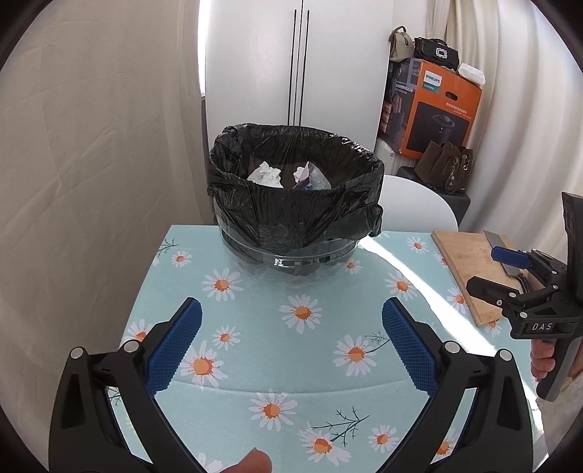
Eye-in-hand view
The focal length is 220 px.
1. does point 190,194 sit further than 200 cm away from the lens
nope
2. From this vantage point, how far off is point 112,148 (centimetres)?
I'd estimate 39.9 cm.
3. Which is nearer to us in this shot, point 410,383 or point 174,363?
Point 174,363 is the nearer one.
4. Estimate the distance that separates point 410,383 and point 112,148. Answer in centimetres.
That's roughly 76.5 cm.
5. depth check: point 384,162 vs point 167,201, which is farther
Point 384,162 is further away.
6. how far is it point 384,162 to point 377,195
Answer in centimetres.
It comes to 110.9 cm.
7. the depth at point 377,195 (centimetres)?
Its depth is about 21.7 cm.
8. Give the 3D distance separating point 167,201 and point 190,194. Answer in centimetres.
~23.7 cm
